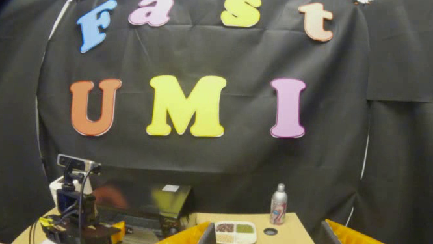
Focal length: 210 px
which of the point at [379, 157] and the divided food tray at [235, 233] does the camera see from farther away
The point at [379, 157].
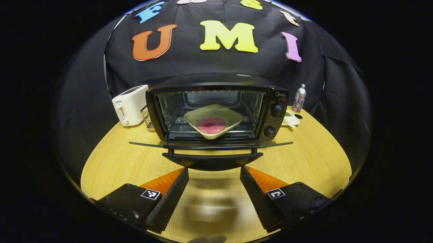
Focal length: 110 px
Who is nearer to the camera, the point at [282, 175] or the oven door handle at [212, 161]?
The oven door handle at [212, 161].
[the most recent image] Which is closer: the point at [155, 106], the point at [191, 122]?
The point at [155, 106].
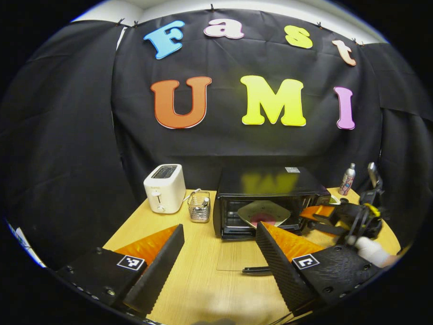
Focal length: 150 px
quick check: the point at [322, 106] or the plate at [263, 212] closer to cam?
The plate at [263, 212].
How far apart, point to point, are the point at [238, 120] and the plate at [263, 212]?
About 481 millimeters.
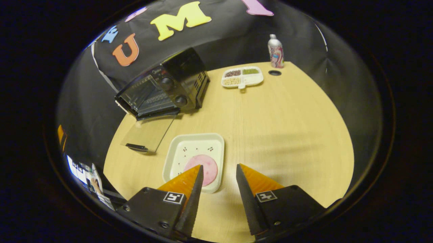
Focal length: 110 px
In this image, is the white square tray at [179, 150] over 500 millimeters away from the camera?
Nope.
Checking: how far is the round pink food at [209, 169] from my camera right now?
About 196 millimeters.
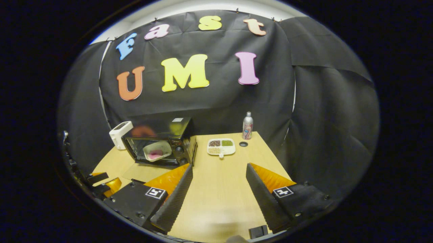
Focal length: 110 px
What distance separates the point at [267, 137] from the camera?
About 898 millimeters.
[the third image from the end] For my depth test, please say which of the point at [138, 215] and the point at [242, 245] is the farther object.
The point at [138, 215].
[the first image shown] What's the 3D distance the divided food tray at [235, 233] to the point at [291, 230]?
About 216 millimeters.
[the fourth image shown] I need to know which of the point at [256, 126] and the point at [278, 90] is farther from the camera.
The point at [278, 90].
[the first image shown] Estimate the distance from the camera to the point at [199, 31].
About 979 millimeters.
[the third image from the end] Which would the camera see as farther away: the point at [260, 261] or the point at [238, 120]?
The point at [238, 120].
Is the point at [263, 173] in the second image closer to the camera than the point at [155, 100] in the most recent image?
Yep.
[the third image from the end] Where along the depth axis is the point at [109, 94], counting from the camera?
About 577 millimeters.
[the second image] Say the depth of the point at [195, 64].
About 495 millimeters.
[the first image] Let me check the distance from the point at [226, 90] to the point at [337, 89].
About 553 millimeters.
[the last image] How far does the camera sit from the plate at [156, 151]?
About 489 millimeters.
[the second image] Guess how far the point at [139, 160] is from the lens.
About 239 millimeters.
